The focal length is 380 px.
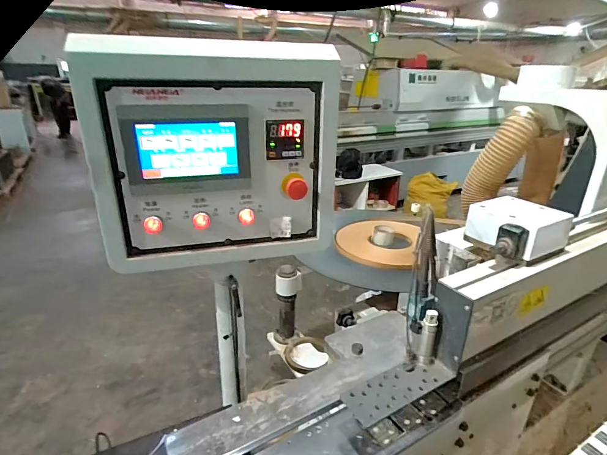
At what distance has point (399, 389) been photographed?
2.344 ft

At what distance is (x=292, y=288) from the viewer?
4.471 ft

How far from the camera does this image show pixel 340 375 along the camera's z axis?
32.20 inches

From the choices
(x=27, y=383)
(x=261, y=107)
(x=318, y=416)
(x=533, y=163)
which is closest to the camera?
(x=261, y=107)

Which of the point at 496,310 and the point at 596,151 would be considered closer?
the point at 496,310

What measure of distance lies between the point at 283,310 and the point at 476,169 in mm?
841

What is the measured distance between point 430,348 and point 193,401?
1584 mm

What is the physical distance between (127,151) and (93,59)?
13.5 cm

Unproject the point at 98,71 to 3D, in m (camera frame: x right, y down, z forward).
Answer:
(-0.292, -0.222, 0.536)

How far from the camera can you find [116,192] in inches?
24.43

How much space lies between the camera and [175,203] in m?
0.657

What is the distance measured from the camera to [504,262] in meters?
0.807

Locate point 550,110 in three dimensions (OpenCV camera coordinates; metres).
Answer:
(0.737, -0.348, 1.120)

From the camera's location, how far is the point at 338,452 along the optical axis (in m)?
0.702

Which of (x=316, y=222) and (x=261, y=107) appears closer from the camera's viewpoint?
(x=261, y=107)

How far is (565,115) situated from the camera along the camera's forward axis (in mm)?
1135

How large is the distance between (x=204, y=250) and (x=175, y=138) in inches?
8.16

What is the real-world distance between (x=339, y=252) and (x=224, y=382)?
692 mm

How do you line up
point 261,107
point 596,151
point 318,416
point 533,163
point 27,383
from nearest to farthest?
point 261,107 → point 318,416 → point 596,151 → point 533,163 → point 27,383

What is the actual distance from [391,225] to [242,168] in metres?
1.000

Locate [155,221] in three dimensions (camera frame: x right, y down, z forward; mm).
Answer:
(-255, -11, 648)

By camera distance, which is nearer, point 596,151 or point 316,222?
point 316,222

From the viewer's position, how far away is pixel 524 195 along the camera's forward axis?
55.38 inches
